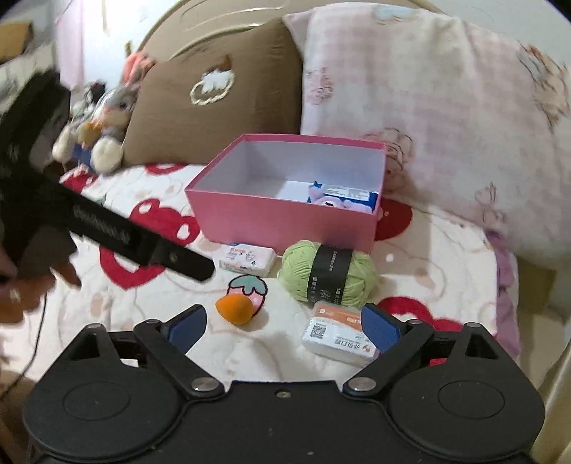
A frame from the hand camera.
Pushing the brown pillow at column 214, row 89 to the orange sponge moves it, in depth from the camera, closer
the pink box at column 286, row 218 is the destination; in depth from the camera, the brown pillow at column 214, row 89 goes closer
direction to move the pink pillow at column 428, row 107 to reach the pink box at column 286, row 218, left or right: left
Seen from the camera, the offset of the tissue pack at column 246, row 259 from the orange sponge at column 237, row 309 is 0.00 m to the right, 0.06 m up and 0.07 m forward.
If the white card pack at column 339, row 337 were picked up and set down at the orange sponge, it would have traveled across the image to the left.
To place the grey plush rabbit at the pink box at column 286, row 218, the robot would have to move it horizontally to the right in the image.
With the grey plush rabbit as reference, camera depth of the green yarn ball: closer.
